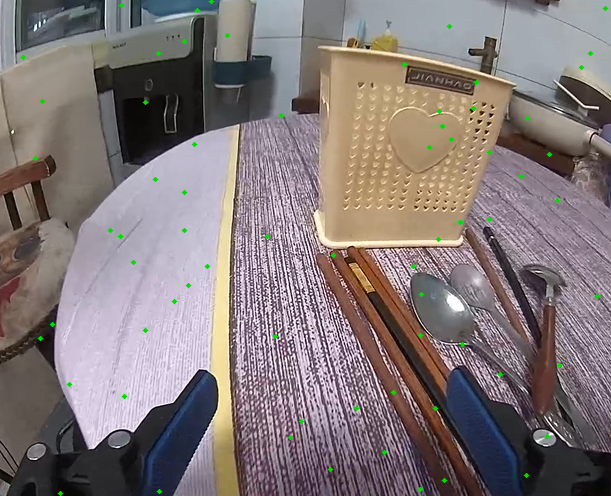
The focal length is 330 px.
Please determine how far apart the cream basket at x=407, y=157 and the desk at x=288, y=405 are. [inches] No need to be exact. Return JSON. {"value_in": 7}
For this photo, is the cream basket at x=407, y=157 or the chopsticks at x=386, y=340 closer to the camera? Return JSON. {"value": "chopsticks"}
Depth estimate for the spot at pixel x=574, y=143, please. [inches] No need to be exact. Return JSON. {"value_in": 24}
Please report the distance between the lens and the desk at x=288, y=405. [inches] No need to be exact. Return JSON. {"value_in": 6}
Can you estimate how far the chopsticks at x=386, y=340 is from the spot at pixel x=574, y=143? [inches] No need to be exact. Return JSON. {"value_in": 33}
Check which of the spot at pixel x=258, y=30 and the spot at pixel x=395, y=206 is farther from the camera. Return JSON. {"value": "spot at pixel x=258, y=30"}
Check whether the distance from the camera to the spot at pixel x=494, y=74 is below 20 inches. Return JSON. {"value": false}
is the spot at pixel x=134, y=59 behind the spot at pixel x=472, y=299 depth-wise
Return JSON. {"value": true}
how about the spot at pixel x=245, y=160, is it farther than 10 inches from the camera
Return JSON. {"value": true}
